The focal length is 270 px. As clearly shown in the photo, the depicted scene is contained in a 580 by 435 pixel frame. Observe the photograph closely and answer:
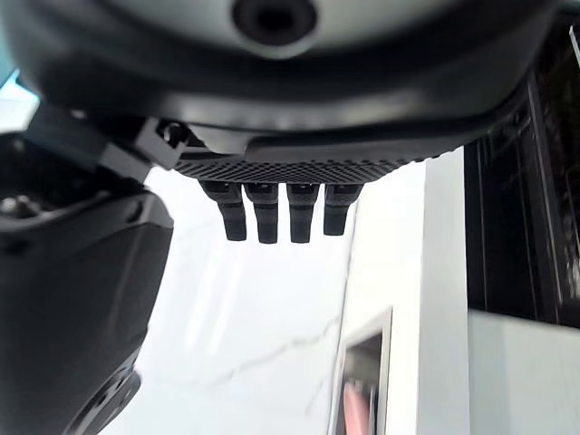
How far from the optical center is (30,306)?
1.84 inches

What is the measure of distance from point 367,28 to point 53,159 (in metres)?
0.057

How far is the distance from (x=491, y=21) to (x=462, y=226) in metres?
0.255

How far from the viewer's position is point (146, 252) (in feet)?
0.222

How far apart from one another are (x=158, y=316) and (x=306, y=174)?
697 millimetres

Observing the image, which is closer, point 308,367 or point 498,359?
point 498,359

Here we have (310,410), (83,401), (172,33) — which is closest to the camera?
(172,33)

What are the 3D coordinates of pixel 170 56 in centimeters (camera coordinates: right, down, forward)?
(-2.0, -2.9, 4.5)

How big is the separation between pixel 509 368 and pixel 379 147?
277 millimetres

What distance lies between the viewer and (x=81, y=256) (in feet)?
0.171

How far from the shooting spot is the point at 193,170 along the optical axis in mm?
88

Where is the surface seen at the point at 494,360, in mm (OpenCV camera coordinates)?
(175, 112, 231)

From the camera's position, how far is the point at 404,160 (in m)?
0.068

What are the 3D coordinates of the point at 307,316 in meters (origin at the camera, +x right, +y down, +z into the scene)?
(0.045, 0.207, 0.633)

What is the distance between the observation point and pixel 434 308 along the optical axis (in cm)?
24.4

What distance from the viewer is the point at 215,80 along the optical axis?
0.049 meters

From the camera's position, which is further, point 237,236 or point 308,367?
point 308,367

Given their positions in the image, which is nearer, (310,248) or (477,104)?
(477,104)

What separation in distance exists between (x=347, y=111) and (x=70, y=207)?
0.054 m

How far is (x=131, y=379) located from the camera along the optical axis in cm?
8.5

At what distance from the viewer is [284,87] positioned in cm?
5.1

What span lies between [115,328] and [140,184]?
0.036 metres

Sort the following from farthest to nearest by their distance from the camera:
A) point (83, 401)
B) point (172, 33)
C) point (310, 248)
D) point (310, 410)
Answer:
point (310, 248) > point (310, 410) > point (83, 401) > point (172, 33)
